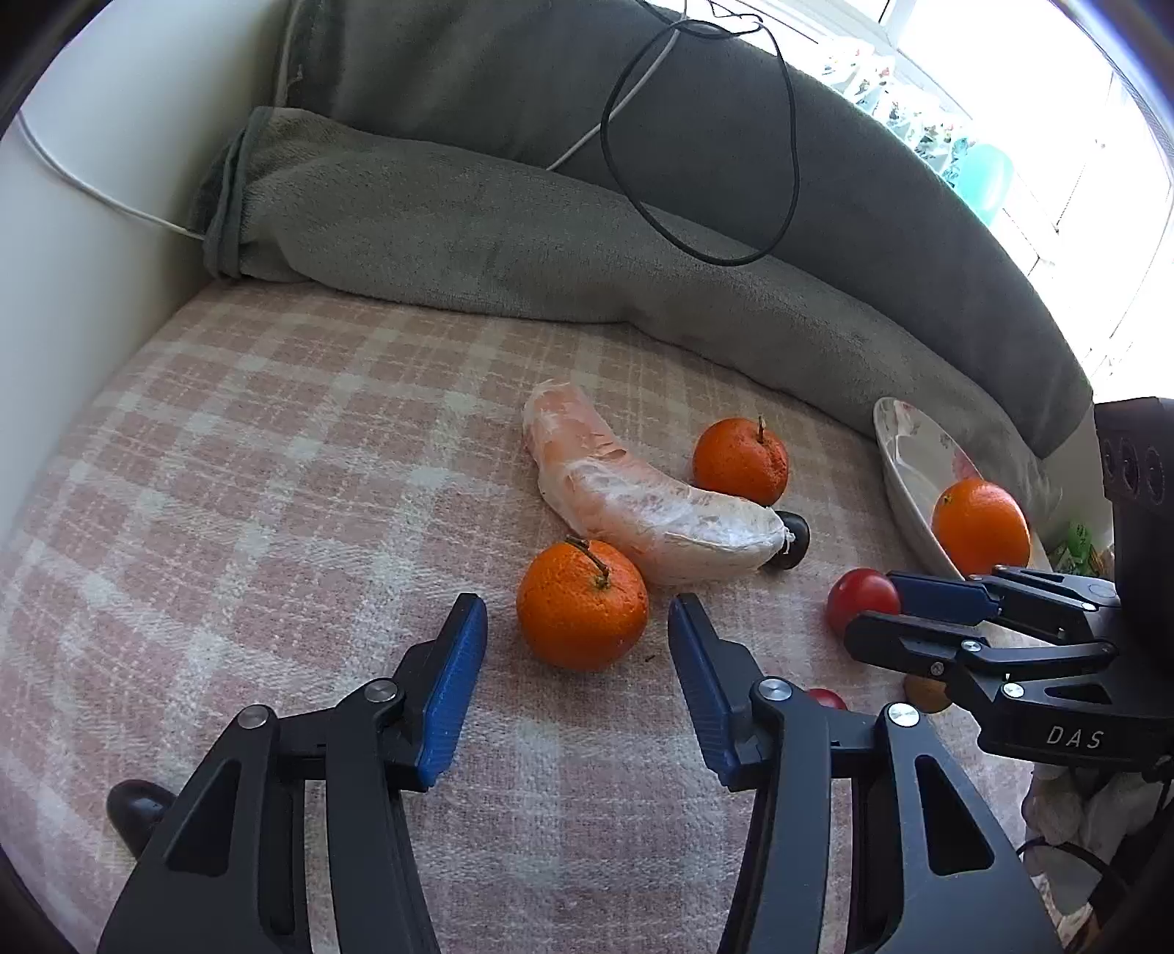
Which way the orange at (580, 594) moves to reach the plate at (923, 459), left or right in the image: right.
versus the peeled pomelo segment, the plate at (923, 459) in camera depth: farther
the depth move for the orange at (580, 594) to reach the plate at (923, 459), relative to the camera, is farther
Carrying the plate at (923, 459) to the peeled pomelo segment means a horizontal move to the left in the frame.
